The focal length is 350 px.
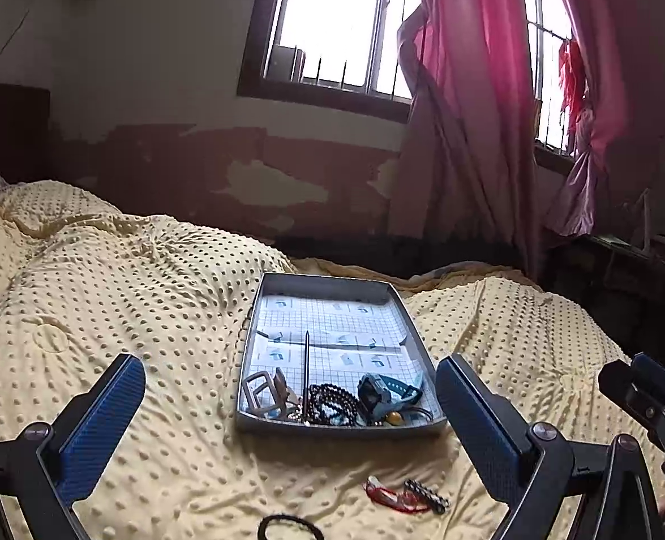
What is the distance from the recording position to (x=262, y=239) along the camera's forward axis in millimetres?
1250

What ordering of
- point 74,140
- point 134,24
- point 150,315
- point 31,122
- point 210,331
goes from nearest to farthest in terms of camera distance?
point 150,315
point 210,331
point 31,122
point 134,24
point 74,140

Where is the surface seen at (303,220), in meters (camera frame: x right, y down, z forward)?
(-0.108, -0.186, 1.305)

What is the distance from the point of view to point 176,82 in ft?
3.616

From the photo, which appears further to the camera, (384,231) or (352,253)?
(384,231)

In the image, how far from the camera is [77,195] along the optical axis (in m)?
0.731

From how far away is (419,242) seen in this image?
4.103ft

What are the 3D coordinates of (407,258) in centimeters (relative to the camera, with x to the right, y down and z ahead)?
(26.1, -3.7, 118.9)

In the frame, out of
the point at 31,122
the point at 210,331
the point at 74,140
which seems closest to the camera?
the point at 210,331

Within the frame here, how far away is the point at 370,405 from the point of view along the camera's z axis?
1.300 ft

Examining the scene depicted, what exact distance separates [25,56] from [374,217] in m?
1.580

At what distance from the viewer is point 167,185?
4.031ft

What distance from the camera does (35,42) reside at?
0.777m

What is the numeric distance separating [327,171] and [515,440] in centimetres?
125.1

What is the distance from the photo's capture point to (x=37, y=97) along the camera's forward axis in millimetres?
902

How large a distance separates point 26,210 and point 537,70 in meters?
1.991

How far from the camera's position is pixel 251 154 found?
1.217m

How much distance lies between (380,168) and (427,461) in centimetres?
109.1

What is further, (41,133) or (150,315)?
(41,133)

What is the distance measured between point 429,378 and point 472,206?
980mm

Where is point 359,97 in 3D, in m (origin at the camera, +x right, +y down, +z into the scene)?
(0.111, -0.630, 1.174)

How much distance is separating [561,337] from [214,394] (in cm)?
66.3

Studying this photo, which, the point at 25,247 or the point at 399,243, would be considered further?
the point at 399,243
